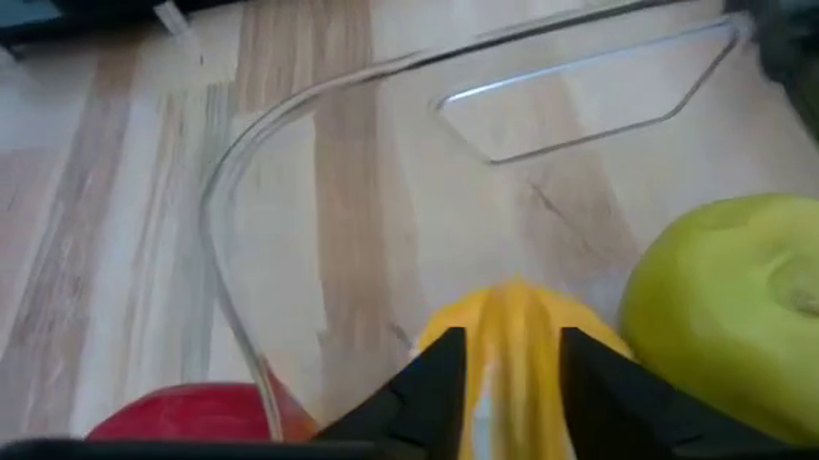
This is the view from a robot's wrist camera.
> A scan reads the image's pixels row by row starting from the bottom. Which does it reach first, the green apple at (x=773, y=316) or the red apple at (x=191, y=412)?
the red apple
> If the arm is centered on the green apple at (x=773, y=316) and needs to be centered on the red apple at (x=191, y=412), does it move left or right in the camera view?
left
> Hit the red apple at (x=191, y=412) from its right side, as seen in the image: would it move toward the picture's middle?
no
